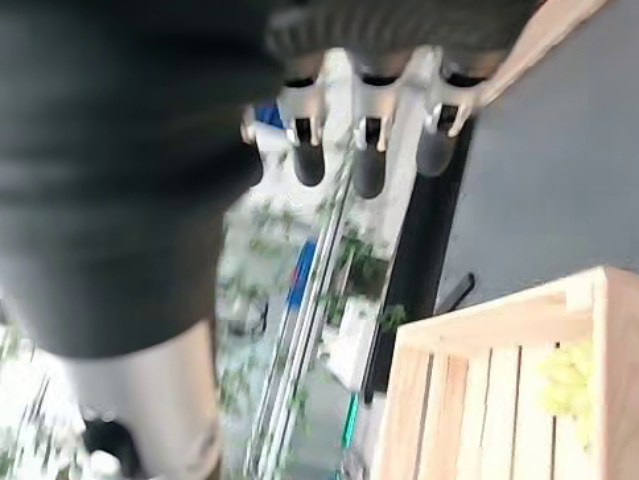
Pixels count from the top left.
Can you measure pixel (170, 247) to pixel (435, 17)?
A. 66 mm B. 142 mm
A
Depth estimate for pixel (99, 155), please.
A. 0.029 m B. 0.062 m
B
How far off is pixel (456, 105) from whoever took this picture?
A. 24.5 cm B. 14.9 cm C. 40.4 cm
B
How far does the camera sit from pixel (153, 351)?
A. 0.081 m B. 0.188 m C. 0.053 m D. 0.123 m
A
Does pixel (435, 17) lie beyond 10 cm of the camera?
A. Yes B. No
B
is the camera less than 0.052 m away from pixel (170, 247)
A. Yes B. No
B
